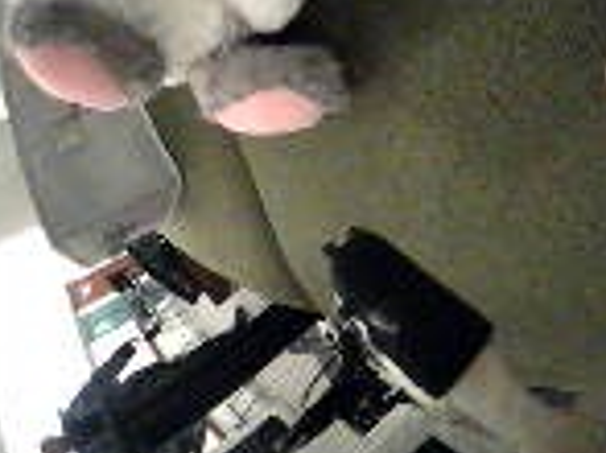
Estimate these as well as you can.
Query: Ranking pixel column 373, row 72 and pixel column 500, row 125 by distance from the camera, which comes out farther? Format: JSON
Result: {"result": "pixel column 373, row 72"}
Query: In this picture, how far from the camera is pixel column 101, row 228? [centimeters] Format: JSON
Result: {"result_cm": 32.2}
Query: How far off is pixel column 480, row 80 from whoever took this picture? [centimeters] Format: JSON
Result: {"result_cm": 8.9}
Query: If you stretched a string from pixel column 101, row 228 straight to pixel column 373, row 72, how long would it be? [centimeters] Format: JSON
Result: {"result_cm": 33.3}
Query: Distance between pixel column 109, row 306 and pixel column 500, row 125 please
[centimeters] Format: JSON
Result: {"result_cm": 716.1}
